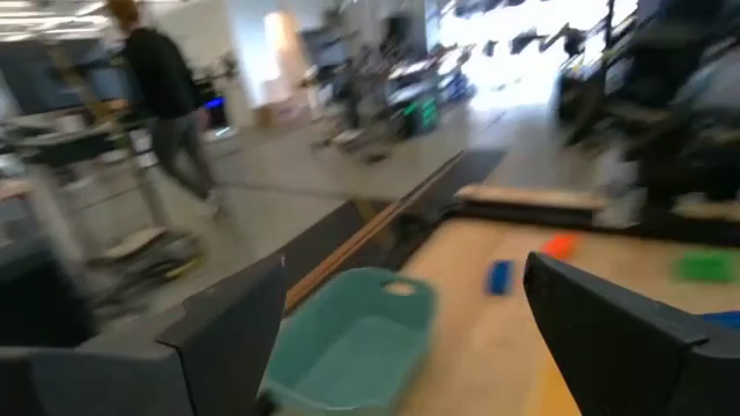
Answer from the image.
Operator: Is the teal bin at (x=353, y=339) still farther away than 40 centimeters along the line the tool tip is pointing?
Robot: no
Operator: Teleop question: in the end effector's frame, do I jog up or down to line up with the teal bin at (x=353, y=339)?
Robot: down
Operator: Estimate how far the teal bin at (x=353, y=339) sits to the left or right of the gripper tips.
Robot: 0.038 meters left
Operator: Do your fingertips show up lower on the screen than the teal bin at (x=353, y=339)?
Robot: no
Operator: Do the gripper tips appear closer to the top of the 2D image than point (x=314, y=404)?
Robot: yes
